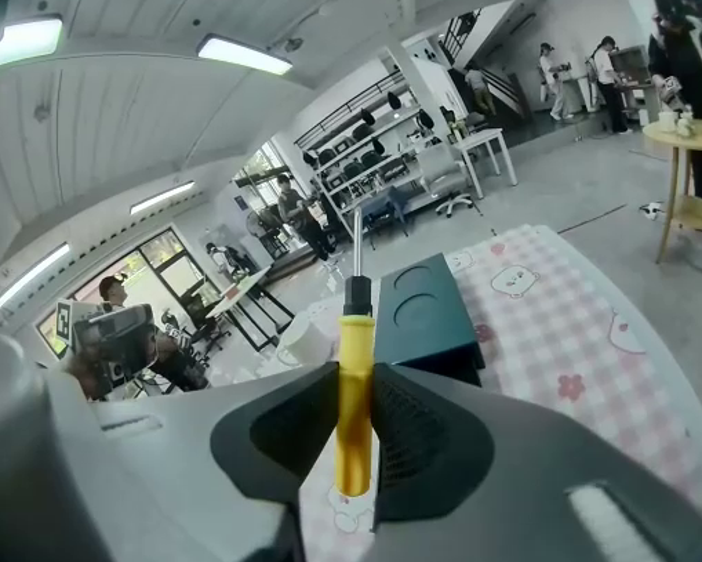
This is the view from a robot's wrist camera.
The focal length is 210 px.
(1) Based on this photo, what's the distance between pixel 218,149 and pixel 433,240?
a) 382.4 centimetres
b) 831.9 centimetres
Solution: a
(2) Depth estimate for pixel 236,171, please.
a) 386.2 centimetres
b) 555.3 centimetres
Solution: a
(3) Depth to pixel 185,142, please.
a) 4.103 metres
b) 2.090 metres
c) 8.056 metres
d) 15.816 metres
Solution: b
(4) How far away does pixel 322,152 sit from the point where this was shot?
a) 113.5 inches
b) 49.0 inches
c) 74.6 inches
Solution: a
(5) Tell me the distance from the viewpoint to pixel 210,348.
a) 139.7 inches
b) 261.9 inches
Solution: a
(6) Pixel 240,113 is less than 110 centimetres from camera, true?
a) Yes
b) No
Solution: b
